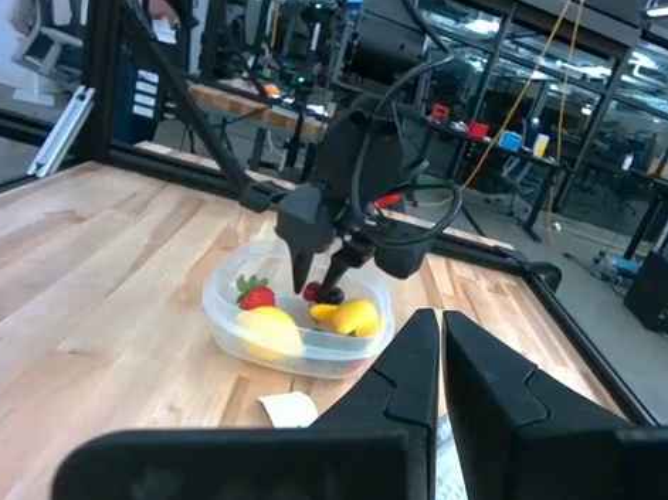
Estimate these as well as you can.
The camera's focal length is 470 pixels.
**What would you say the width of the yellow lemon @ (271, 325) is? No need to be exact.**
45 millimetres

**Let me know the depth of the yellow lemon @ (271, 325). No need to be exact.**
383 millimetres

